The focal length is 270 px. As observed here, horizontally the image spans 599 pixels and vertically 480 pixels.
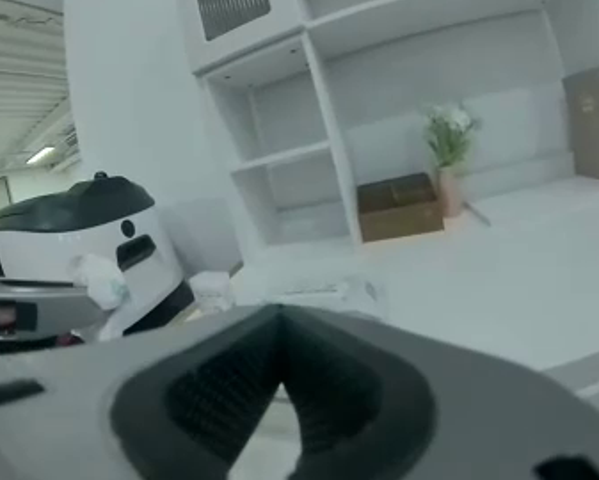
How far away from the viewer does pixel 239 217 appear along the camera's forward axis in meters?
0.66

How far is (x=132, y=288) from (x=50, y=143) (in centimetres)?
431.8

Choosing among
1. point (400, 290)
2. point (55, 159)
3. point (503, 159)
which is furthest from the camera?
point (55, 159)

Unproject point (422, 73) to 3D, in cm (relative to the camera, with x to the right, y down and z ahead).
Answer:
(34.4, -43.8, 60.3)

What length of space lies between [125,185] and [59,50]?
2.13m

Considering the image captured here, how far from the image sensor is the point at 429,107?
2.075ft

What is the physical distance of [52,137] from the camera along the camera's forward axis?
285.6cm

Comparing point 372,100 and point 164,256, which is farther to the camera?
point 164,256

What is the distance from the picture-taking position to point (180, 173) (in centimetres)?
91.8

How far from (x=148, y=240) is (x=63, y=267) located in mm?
264

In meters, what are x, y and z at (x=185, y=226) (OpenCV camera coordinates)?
(-0.436, -0.040, 0.993)

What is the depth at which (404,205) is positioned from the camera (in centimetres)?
58.6

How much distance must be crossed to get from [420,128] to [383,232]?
1.054ft

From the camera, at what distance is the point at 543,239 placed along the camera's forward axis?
384mm

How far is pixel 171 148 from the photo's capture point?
892 millimetres

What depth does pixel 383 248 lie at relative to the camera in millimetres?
577

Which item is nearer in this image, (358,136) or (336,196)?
(358,136)

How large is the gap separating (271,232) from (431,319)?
53.6cm

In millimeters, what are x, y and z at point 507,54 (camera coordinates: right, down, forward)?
(584, -473, 512)

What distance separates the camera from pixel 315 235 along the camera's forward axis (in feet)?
2.49

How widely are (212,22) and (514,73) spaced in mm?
811

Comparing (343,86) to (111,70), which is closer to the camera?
(343,86)

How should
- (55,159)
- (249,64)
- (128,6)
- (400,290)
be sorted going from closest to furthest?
1. (400,290)
2. (249,64)
3. (128,6)
4. (55,159)
